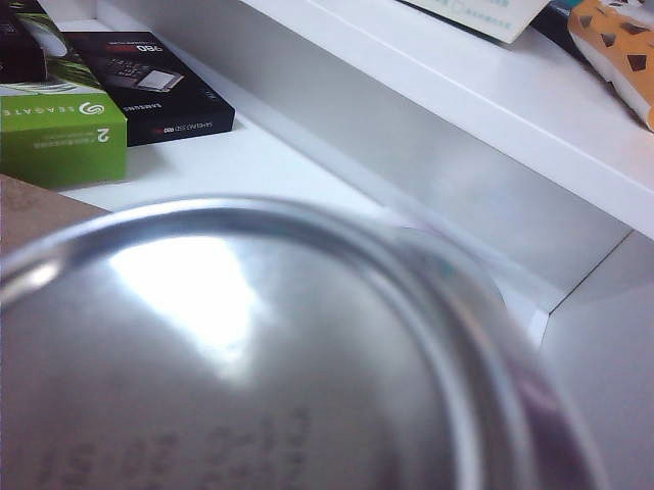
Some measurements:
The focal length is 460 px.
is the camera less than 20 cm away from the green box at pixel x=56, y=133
no
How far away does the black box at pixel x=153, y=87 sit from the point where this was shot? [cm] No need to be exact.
38 cm
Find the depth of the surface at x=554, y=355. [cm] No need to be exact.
30 cm
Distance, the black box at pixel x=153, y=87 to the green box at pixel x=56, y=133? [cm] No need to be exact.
13 cm
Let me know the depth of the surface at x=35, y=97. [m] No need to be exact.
0.28 m
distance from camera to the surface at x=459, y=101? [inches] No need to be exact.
9 in
